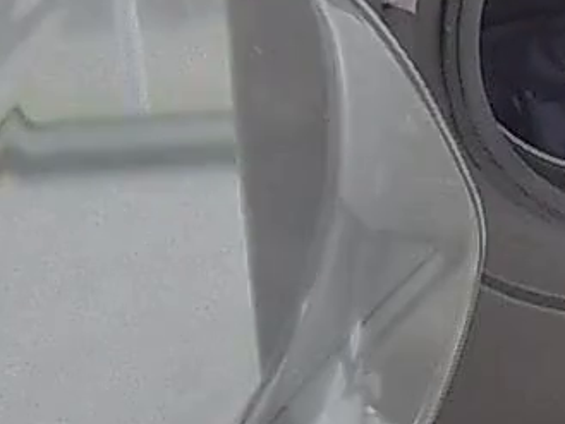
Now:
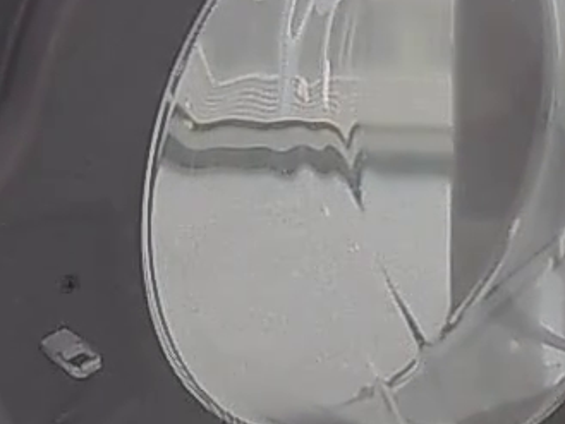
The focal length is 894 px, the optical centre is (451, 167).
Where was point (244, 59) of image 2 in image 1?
out of view
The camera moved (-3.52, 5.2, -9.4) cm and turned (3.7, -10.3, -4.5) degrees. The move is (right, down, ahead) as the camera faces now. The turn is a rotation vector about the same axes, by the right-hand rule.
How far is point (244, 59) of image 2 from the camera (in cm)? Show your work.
Same point in image 1: out of view, so can't triangulate
Depth by eye ≈ 34.2 cm
